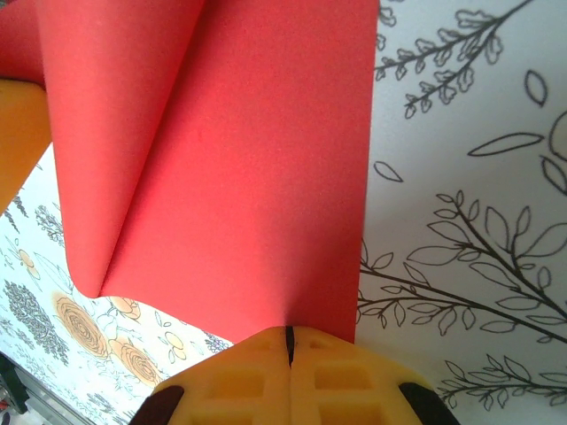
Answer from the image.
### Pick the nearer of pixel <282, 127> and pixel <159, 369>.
Pixel <282, 127> sits closer.

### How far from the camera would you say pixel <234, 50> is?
Looks like 0.064 m.

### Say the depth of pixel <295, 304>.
0.086 m from the camera.

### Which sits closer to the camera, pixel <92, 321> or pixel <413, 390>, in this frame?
Pixel <413, 390> sits closer.

